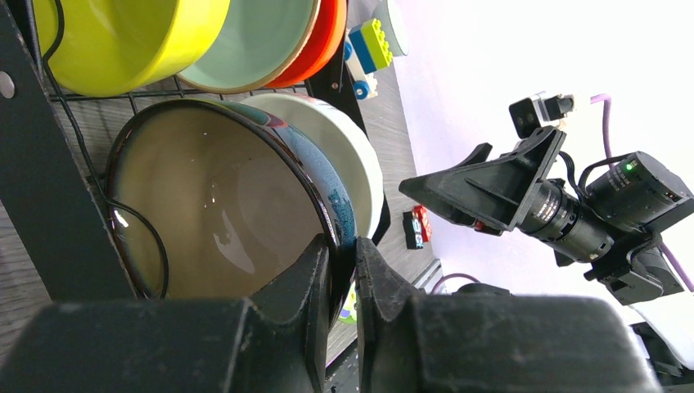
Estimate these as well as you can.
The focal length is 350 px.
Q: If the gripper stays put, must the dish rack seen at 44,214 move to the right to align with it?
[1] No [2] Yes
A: 2
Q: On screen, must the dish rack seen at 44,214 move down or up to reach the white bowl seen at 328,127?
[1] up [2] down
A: 1
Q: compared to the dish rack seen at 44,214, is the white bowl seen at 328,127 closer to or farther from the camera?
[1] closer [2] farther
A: 2
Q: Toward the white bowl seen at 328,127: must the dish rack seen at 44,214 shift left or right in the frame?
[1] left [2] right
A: 2
